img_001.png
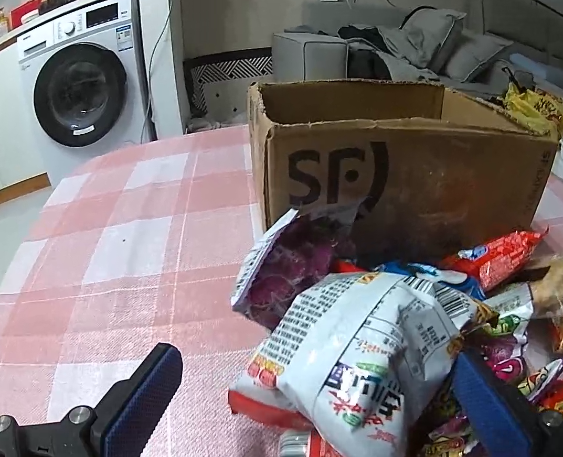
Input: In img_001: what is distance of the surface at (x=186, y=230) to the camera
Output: 14.2 in
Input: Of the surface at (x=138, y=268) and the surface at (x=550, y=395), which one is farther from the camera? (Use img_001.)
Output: the surface at (x=138, y=268)
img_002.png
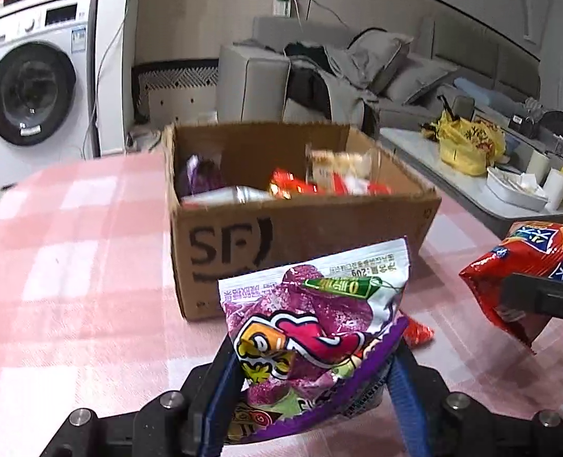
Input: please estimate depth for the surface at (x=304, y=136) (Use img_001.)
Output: 7.2 in
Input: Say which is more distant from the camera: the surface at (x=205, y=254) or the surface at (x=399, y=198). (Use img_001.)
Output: the surface at (x=205, y=254)
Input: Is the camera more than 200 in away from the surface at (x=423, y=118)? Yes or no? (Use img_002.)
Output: no
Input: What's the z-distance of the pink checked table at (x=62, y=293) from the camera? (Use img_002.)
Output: 12.2 in
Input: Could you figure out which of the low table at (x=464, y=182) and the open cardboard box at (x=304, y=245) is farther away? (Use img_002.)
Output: the low table
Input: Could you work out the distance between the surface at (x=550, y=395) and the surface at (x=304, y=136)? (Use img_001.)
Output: 8.9 in
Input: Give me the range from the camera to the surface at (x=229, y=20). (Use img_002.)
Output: 89.9 in
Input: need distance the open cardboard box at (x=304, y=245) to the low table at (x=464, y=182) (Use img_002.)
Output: 44.3 in
